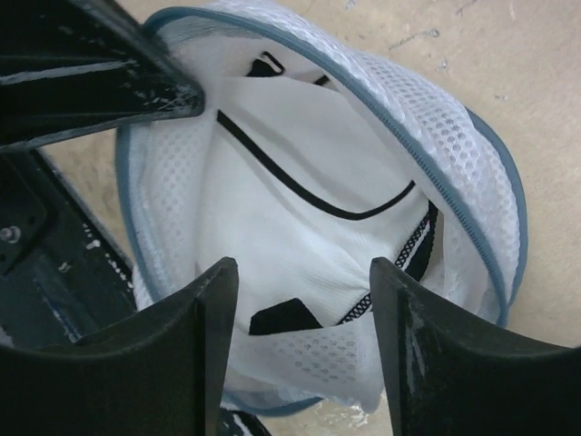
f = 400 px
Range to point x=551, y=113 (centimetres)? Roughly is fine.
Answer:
20
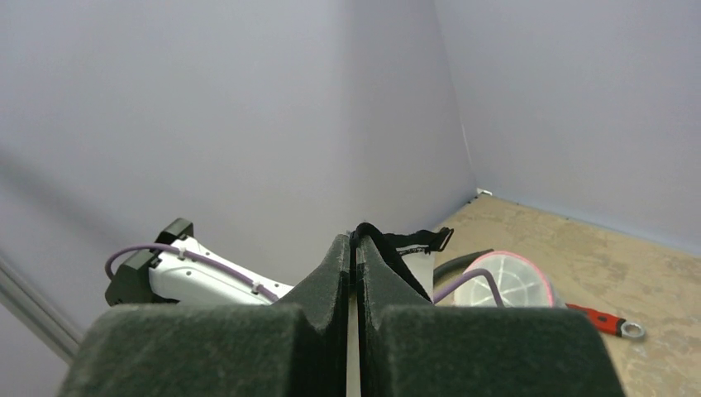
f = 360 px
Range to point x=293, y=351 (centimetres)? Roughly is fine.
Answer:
4
